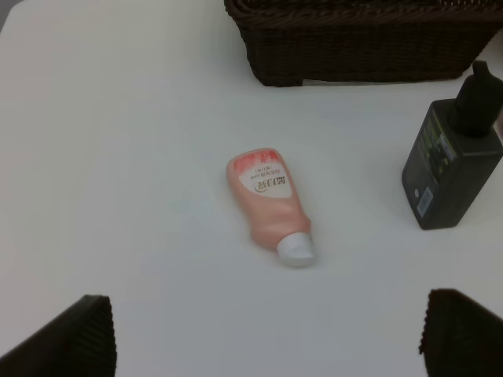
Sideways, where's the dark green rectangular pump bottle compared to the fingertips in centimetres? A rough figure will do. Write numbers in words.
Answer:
fourteen centimetres right
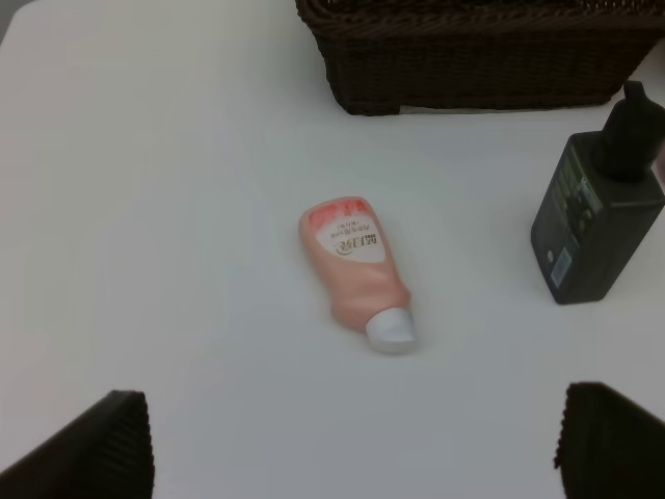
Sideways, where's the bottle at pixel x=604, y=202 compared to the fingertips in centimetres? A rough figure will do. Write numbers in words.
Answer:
fourteen centimetres right
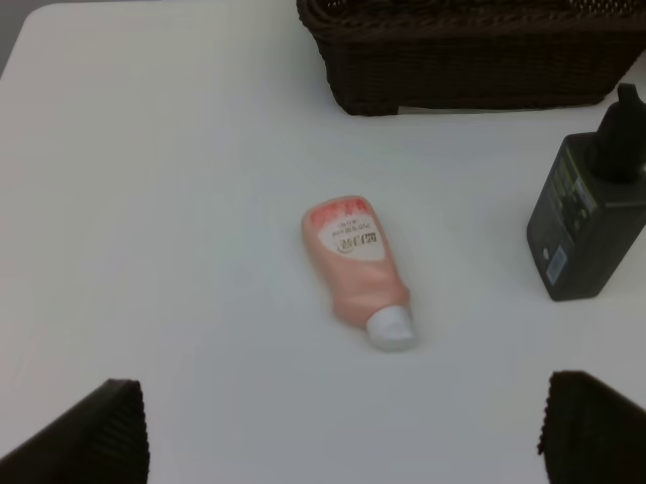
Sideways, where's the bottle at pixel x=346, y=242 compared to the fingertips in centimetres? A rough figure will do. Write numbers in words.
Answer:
one centimetre right
